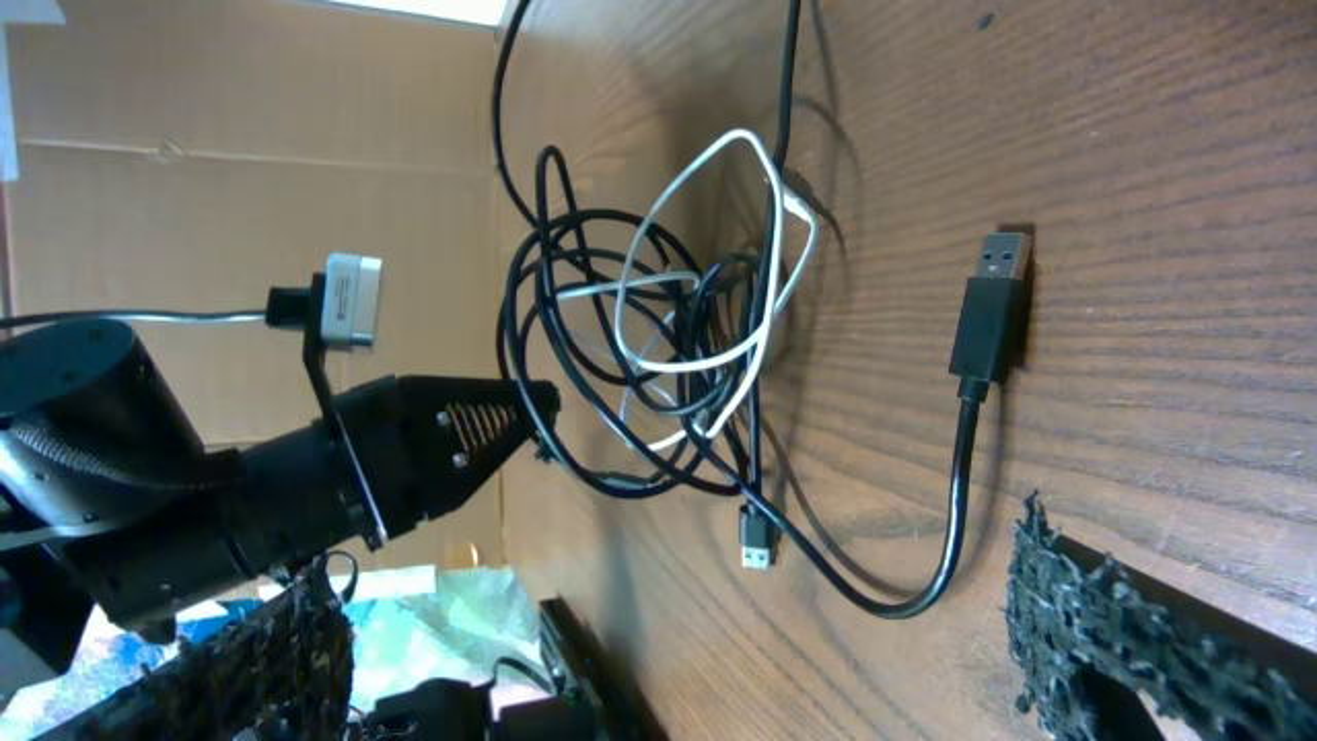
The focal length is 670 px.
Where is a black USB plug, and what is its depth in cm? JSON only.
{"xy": [990, 330], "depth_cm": 17.0}
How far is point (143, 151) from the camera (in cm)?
84.4
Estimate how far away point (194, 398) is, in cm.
87.2
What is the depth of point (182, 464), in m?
0.250
